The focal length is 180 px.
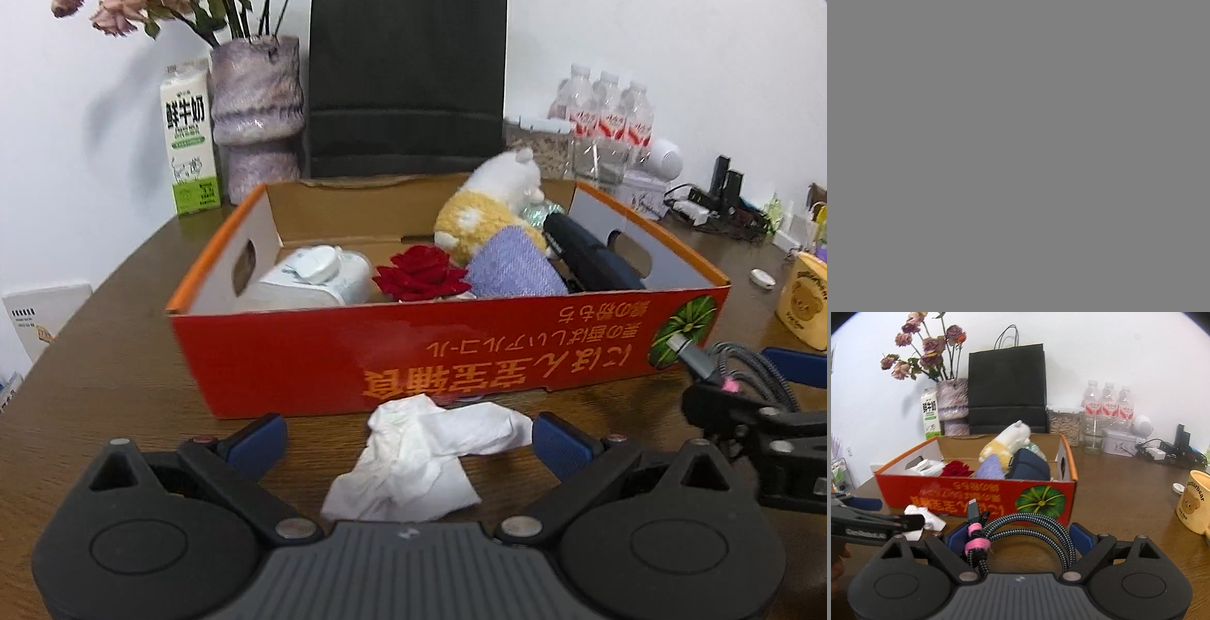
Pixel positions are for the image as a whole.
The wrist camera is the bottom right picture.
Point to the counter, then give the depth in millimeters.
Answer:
[1126,487], 309 millimeters

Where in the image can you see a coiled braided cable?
[1020,530]

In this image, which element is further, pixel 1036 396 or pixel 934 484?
pixel 1036 396

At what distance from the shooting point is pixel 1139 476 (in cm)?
35.2

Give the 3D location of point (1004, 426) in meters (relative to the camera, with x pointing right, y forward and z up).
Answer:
(-0.054, 0.539, 0.180)

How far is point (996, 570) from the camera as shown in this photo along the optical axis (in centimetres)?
17.0

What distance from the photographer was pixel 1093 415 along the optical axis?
0.49 meters

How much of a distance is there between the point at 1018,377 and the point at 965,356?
290mm

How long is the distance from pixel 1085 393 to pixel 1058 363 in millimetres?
144

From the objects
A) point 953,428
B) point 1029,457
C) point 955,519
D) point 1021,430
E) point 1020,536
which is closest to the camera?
point 1020,536

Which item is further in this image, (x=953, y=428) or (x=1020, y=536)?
(x=953, y=428)

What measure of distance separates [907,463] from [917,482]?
0.481 feet

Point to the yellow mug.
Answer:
(1195, 502)

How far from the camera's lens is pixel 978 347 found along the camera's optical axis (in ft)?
1.68

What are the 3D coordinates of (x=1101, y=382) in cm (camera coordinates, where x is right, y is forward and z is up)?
(28.0, 49.8, 35.2)

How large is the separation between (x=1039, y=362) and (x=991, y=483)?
0.42 metres

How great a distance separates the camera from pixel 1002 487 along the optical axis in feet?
0.66

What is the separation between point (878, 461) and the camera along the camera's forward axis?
914 mm

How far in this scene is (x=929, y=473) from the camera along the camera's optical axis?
297 millimetres

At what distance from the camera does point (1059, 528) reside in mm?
137
